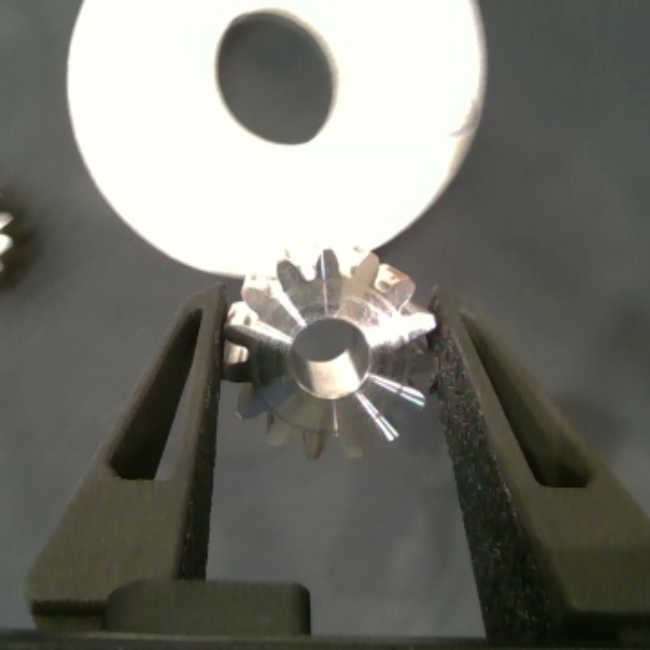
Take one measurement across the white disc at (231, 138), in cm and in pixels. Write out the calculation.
Real size ≈ 13.9 cm
Edge pixels: (76, 138), (470, 138)
Size in the image = 470 − 76 = 394 px
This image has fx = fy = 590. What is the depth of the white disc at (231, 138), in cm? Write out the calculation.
Depth = focal length × real size / size in the image = 590 × 13.9 / 394 = 20.8 cm
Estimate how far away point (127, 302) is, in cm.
21.9
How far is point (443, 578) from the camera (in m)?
0.235
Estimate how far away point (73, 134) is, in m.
0.211
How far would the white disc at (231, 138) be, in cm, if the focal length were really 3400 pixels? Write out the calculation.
Depth = focal length × real size / size in the image = 3400 × 13.9 / 394 = 119.9 cm
